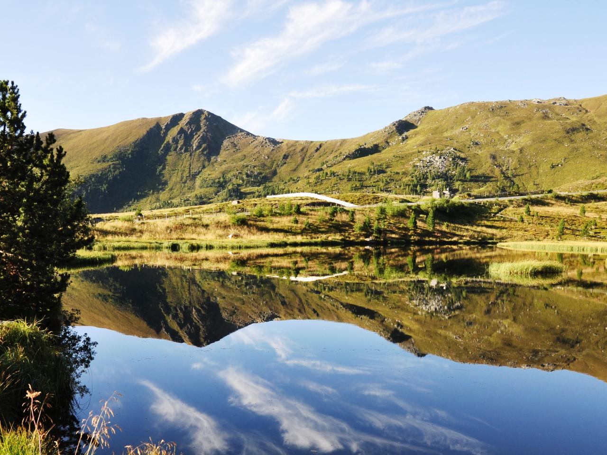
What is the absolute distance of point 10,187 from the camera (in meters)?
19.7

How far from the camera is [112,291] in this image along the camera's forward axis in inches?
1477

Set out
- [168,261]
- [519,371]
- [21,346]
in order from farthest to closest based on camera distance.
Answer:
[168,261] > [519,371] > [21,346]

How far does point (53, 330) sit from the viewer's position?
21.1m

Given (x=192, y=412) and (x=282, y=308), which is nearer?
(x=192, y=412)

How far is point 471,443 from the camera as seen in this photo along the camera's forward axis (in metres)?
12.5

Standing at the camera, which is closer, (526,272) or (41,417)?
(41,417)

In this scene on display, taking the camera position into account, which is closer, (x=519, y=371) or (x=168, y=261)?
(x=519, y=371)

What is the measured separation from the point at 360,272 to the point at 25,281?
118 ft

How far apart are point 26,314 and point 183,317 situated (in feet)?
33.2

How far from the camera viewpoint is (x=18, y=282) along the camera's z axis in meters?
19.8

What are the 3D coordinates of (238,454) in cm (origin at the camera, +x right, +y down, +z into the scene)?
(-169, 587, 1150)

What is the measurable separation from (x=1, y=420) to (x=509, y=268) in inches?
1901

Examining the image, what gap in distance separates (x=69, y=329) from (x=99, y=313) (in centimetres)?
591

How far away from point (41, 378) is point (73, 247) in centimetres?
1242

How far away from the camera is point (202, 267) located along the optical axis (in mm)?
55134

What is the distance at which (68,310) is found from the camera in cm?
2874

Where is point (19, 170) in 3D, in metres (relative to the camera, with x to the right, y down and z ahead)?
(-13.82, -2.78, 21.48)

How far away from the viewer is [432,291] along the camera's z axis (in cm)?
3763

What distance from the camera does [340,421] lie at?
1374 centimetres

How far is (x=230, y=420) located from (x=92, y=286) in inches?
1242

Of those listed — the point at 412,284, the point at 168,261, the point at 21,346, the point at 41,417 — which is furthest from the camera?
the point at 168,261

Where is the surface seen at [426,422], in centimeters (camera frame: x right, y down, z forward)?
(380, 603, 1385)
